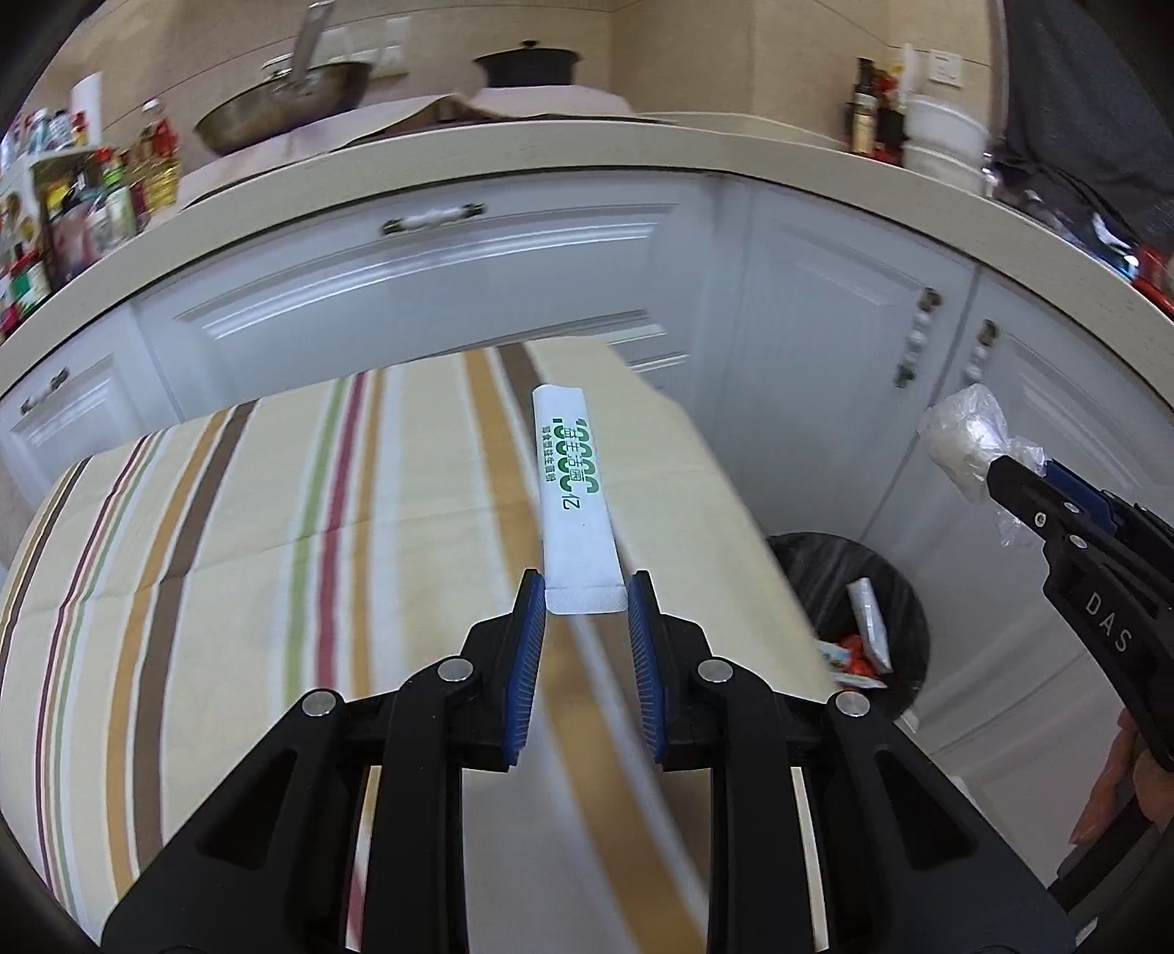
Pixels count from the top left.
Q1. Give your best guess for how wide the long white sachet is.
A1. 1.9 cm

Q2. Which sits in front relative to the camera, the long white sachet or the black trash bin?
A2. the long white sachet

